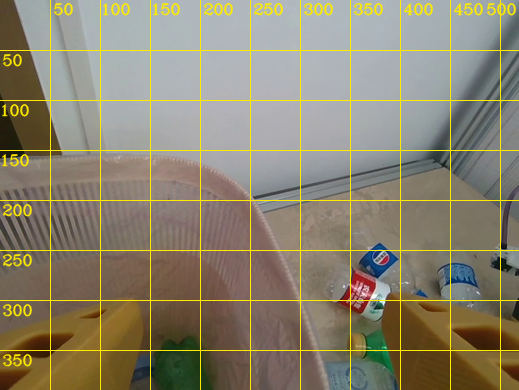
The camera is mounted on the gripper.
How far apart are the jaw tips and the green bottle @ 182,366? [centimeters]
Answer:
32.3
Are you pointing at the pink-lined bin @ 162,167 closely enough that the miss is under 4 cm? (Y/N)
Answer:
N
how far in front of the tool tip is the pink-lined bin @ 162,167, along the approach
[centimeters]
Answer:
16.1
